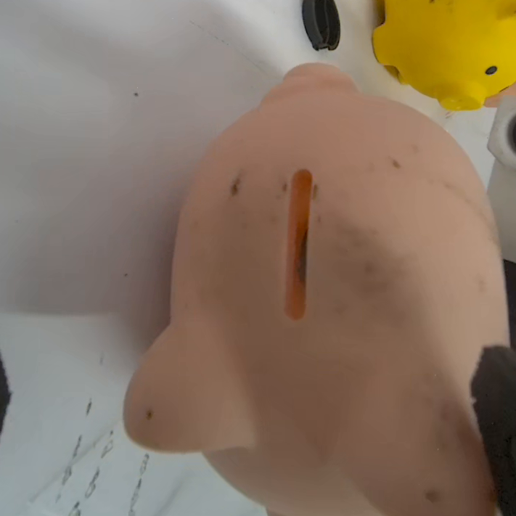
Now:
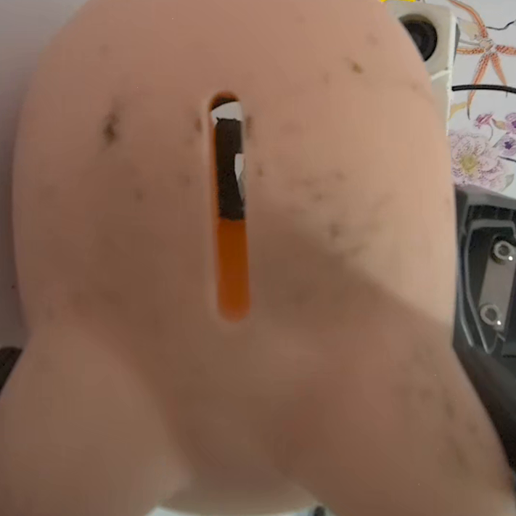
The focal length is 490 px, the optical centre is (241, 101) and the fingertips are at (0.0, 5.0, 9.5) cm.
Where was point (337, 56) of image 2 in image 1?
[382, 155]
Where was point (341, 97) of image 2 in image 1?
[381, 181]
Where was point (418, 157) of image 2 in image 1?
[442, 232]
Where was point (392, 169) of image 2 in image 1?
[417, 236]
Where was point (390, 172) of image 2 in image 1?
[415, 237]
